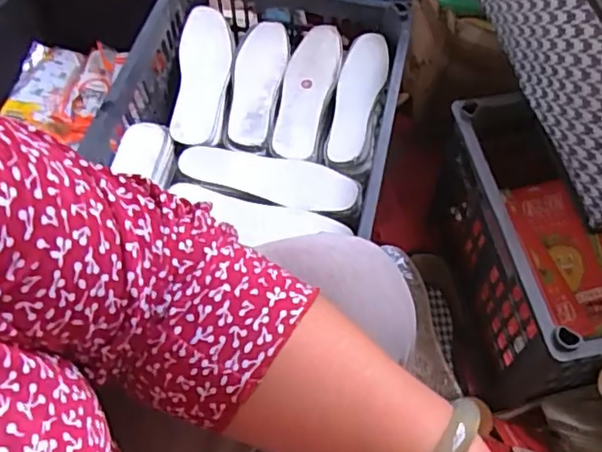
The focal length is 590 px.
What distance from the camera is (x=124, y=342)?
0.985 ft

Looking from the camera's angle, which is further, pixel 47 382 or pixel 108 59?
pixel 108 59

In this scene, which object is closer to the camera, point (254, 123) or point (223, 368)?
point (223, 368)

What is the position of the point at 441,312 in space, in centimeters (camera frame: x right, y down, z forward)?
(19.7, 12.1, 81.8)

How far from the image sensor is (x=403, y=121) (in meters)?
1.041

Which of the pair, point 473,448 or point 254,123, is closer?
point 473,448

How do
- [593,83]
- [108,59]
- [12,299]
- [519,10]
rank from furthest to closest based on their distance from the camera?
[108,59] > [519,10] > [593,83] > [12,299]

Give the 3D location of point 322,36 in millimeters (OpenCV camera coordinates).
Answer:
(32, -278, 867)

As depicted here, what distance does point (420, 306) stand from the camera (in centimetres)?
83.1

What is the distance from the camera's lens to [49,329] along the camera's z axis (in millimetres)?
266

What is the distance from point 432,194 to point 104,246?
700mm

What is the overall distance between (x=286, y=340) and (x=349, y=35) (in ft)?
2.185

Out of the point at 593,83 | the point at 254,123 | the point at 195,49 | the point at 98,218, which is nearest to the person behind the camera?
the point at 98,218

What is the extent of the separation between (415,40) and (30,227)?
789 mm

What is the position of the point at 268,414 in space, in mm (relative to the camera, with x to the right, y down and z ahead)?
(-17, 96, 303)

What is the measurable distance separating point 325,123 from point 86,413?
57.8cm

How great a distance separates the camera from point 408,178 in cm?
94.9

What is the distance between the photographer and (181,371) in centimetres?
31.2

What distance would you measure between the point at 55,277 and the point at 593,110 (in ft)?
1.725

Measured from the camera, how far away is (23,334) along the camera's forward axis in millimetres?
259

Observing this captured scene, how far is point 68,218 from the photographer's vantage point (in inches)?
10.27

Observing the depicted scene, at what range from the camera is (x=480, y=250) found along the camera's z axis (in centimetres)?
78.8

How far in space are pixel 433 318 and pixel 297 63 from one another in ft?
1.348
